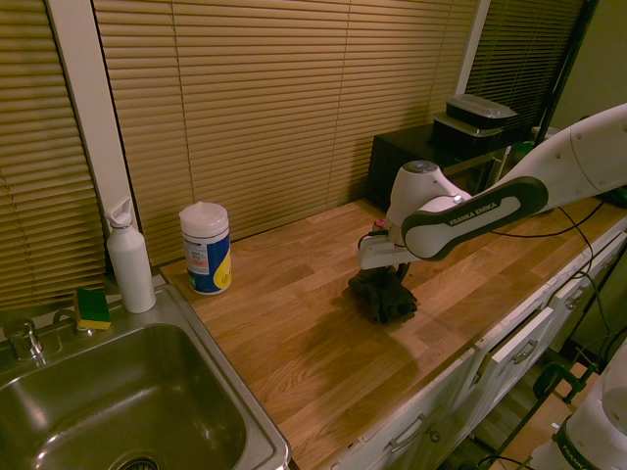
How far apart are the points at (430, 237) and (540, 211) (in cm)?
17.1
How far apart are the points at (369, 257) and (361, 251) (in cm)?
2.2
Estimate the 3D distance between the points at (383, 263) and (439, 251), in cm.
22.6
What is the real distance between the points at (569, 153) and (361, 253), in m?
0.445
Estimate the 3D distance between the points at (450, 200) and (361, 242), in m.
0.213
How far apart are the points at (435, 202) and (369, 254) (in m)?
0.198
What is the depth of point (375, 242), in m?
0.857
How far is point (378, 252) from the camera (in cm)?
87.5
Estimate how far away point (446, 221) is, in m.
0.657
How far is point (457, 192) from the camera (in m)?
0.751
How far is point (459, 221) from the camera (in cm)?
64.3
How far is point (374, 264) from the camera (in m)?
0.894
